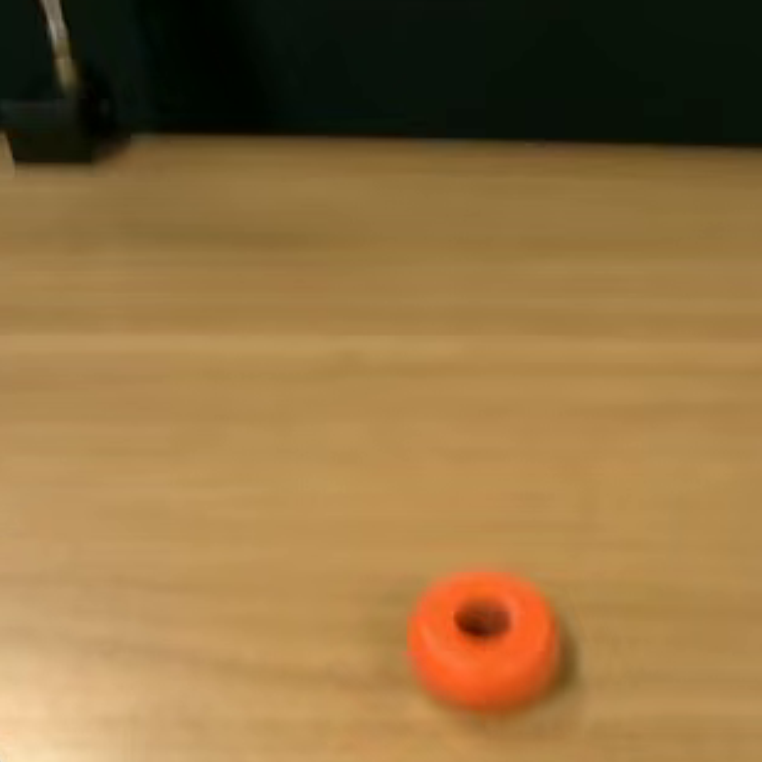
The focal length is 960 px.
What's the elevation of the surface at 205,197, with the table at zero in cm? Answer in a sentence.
It's 0.0 centimetres up.
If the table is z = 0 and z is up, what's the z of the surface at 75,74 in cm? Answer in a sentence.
It's 3.7 centimetres up.
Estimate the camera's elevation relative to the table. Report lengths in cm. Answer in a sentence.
It's 23.0 centimetres up.
